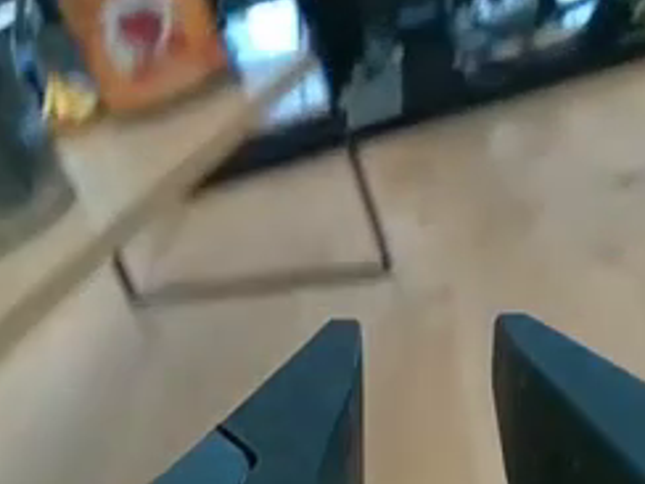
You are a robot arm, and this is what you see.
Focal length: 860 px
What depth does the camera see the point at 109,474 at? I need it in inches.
Approximately 17.1 in.
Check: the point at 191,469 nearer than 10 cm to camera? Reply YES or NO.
YES.
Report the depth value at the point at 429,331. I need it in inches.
Approximately 17.6 in.
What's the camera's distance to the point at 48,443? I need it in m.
Approximately 0.483 m.
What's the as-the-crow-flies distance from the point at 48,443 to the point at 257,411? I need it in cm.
Approximately 44.0 cm.
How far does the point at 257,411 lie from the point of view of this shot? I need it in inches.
Approximately 3.1 in.
